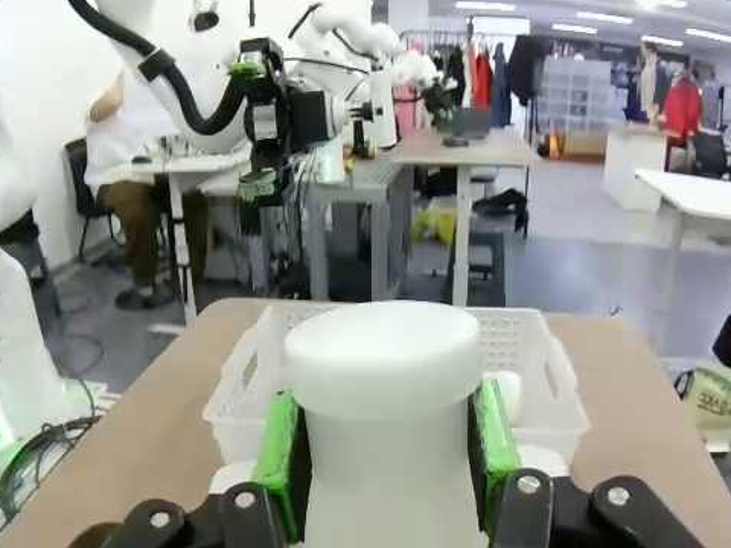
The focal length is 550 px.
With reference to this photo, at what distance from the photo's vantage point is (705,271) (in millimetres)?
3288

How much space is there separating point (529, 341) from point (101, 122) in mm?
2578

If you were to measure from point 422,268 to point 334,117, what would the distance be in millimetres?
2710

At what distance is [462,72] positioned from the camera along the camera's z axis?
122.81 inches

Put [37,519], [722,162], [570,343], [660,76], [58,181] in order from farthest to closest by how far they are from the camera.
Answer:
[660,76] > [722,162] > [58,181] > [570,343] > [37,519]

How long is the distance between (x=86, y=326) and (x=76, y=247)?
1029 mm

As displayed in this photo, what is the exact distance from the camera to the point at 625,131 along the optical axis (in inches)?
177.62

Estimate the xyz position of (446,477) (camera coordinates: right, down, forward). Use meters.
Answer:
(0.020, 0.050, 0.127)

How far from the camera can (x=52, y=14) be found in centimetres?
281.3

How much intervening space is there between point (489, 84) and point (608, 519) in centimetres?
357.2

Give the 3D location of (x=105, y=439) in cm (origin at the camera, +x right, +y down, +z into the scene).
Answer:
(-24.7, 15.4, 46.6)

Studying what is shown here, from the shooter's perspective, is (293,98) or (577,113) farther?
(577,113)

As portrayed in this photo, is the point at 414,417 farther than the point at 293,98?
No

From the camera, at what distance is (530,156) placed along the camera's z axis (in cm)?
205.7

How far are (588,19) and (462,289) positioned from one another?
15.362 feet

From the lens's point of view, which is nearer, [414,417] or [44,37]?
[414,417]

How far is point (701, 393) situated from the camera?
145.9 cm

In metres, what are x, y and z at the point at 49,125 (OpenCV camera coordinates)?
(-1.981, -0.945, 2.983)

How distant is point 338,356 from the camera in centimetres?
12.5

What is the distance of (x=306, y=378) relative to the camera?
0.128 m

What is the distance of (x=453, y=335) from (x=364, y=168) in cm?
221.3

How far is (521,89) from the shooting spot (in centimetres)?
339.6

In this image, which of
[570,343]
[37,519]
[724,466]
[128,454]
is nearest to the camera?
[37,519]
